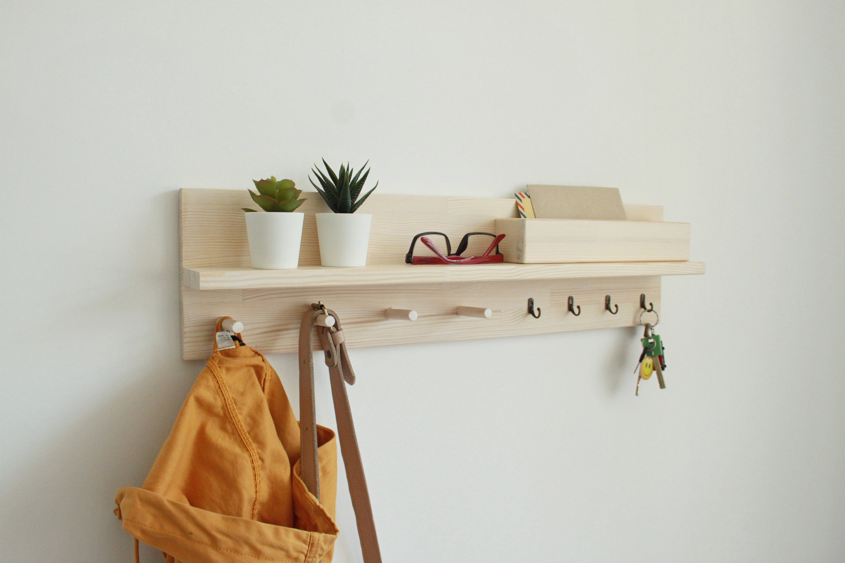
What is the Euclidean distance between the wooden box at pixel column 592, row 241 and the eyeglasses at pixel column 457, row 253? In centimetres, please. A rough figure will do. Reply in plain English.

The distance separating the wooden box at pixel column 592, row 241 and the eyeglasses at pixel column 457, row 253 is roughly 20 centimeters.

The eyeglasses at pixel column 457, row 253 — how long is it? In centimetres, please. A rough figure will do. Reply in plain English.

The real-world length of the eyeglasses at pixel column 457, row 253 comes to approximately 12 centimeters.

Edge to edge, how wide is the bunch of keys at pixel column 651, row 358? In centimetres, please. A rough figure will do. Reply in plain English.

Measured across, the bunch of keys at pixel column 651, row 358 comes to 4 centimeters.

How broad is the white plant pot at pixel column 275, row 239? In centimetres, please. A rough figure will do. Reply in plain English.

The true width of the white plant pot at pixel column 275, row 239 is 6 centimeters.

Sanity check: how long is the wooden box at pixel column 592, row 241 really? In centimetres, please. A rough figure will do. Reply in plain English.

The overall length of the wooden box at pixel column 592, row 241 works out to 27 centimeters.

